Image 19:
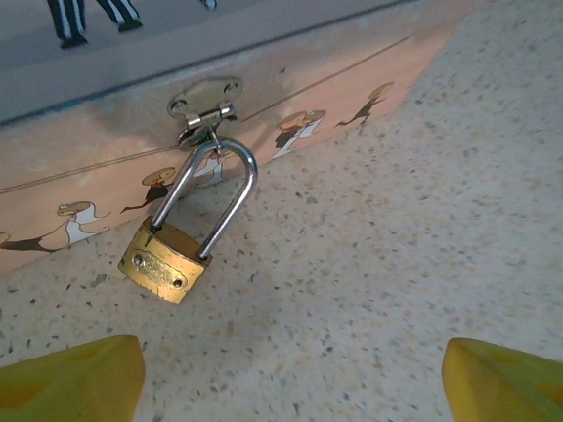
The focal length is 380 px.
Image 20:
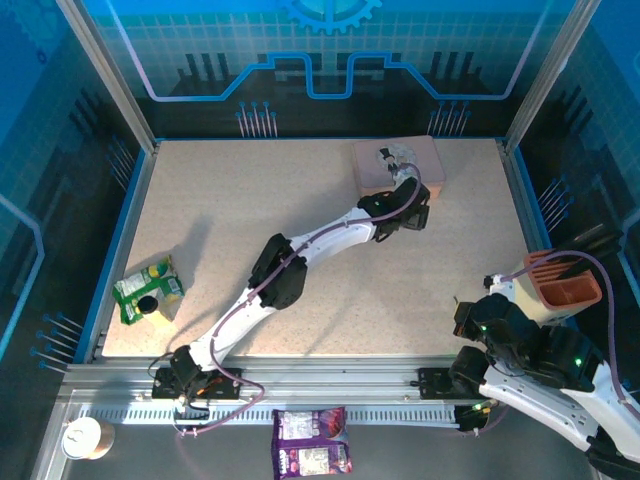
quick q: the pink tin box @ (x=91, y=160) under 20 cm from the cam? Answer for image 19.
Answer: Yes.
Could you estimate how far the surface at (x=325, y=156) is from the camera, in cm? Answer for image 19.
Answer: Approximately 19.6 cm.
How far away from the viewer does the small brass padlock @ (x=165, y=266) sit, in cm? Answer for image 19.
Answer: Approximately 14.6 cm.
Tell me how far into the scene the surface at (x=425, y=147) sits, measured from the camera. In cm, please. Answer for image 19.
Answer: Approximately 20.7 cm.
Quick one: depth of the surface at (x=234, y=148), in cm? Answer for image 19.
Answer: Approximately 12.7 cm.
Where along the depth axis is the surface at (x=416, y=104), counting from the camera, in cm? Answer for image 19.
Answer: Approximately 21.6 cm.
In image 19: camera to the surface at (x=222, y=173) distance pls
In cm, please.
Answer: Approximately 17.3 cm.
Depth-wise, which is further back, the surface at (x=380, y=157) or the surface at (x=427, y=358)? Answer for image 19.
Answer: The surface at (x=380, y=157).
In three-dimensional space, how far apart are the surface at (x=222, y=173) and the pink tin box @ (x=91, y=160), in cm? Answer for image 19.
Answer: Approximately 6.7 cm.
